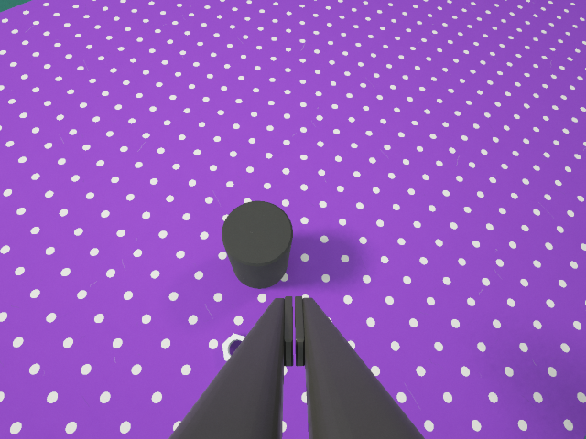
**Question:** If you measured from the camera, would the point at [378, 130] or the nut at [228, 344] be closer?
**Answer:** The nut at [228, 344]

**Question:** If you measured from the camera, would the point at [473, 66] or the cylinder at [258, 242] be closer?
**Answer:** The cylinder at [258, 242]

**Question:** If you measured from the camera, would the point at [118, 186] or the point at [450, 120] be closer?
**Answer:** The point at [118, 186]

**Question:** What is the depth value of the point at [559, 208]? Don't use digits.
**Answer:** Twelve inches

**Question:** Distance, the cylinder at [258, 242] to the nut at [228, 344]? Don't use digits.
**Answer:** Three inches

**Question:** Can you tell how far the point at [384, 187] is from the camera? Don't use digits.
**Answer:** Twelve inches

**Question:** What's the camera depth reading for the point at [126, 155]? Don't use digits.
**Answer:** Twelve inches

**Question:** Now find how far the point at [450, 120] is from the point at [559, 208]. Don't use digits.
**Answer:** Six inches

